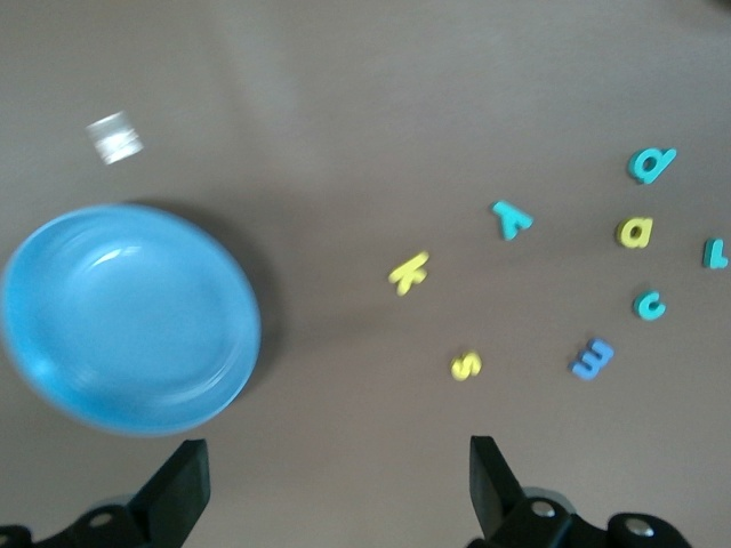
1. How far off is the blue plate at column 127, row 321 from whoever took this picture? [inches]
The blue plate at column 127, row 321 sits about 14.6 in away.
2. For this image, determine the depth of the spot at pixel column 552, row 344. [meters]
Estimated at 0.403 m.
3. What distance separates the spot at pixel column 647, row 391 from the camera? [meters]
Depth: 0.424 m.
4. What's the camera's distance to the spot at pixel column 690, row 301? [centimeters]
Approximately 39.5 cm.
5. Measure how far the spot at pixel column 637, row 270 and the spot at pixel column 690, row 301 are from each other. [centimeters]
Somewhere around 6.3 cm.
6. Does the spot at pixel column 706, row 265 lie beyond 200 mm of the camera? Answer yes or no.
Yes
